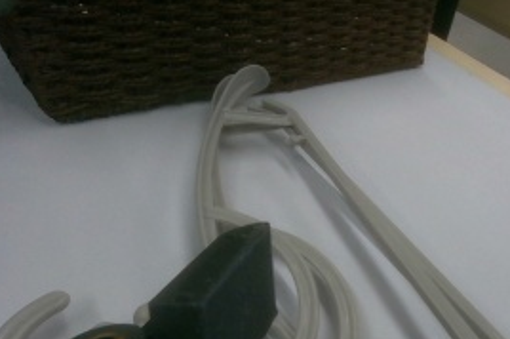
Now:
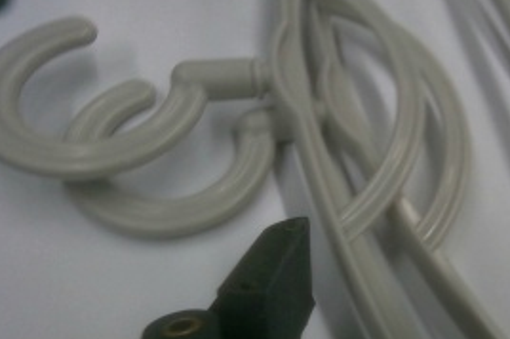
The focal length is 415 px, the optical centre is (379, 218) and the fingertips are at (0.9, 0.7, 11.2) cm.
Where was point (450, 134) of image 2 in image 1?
[334, 289]
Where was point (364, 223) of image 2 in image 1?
out of view
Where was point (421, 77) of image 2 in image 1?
[303, 258]
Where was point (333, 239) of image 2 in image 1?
out of view
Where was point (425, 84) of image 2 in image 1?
[307, 262]
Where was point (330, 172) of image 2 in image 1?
out of view
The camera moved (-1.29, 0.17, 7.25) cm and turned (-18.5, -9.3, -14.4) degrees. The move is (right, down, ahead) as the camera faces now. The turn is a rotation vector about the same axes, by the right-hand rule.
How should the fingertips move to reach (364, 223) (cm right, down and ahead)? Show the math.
In image 1: out of view, so can't triangulate
Depth ≈ 13.3 cm
Right of the camera = (x − centre x) × depth / focal length = (364 − 379) × 13.3 / 415 = -0.5 cm
Down from the camera = (y − centre y) × depth / focal length = (223 − 218) × 13.3 / 415 = 0.2 cm
Offset = (right, down, depth) − fingertips = (-0.5, 0.2, 13.3) − (0.9, 0.7, 11.2) = (-1.4, -0.5, 2.1) cm
Between the fingers? no
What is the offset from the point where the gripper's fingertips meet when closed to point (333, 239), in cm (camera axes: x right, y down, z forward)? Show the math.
In image 1: out of view, so can't triangulate
Depth ≈ 12.7 cm
Right of the camera = (x − centre x) × depth / focal length = (333 − 379) × 12.7 / 415 = -1.4 cm
Down from the camera = (y − centre y) × depth / focal length = (239 − 218) × 12.7 / 415 = 0.6 cm
Offset = (right, down, depth) − fingertips = (-1.4, 0.6, 12.7) − (0.9, 0.7, 11.2) = (-2.3, -0.1, 1.5) cm
Between the fingers? maybe
